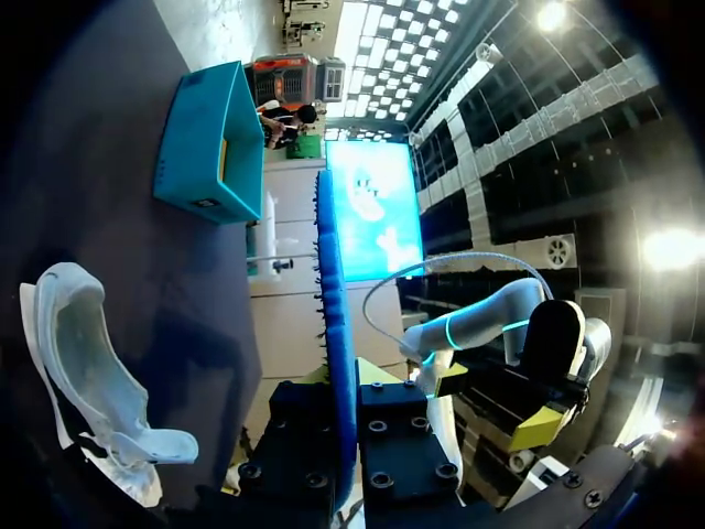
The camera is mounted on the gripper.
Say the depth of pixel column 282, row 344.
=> approximately 2.11 m
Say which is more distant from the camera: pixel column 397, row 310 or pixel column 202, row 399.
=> pixel column 397, row 310
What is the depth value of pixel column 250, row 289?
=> approximately 2.20 m
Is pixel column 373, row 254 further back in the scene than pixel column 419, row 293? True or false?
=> false
